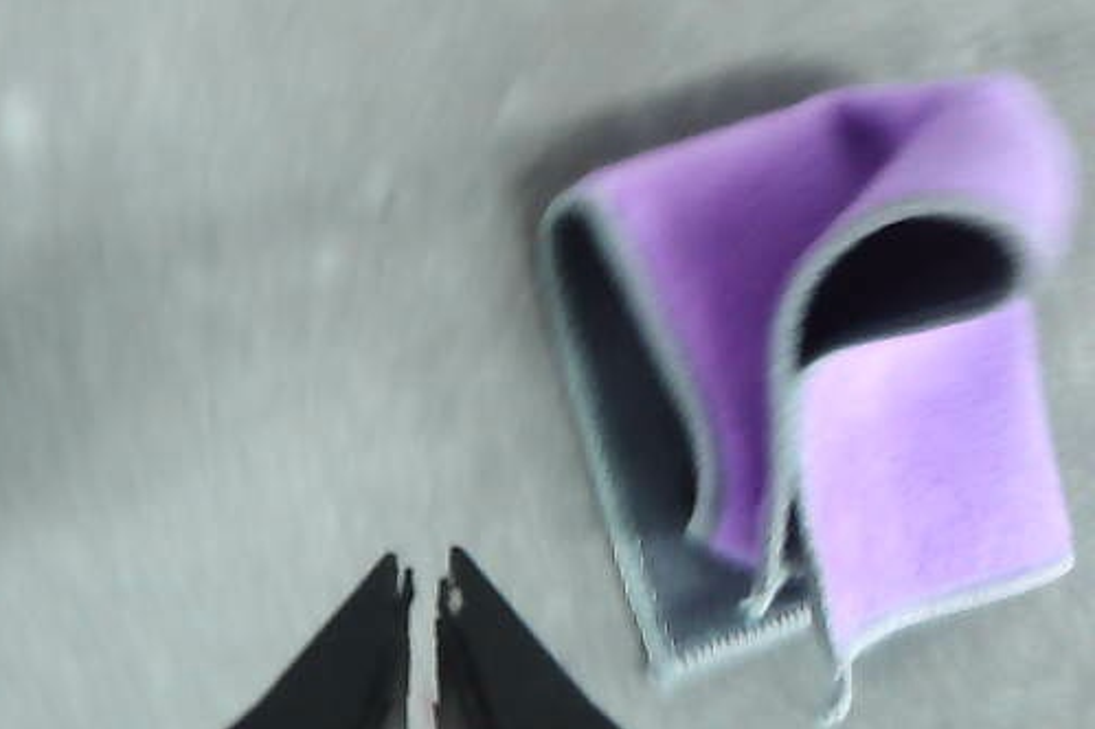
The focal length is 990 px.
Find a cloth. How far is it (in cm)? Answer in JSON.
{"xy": [791, 304], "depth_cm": 20.2}
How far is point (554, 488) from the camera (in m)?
0.247
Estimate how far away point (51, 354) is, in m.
0.212
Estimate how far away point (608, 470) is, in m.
0.250
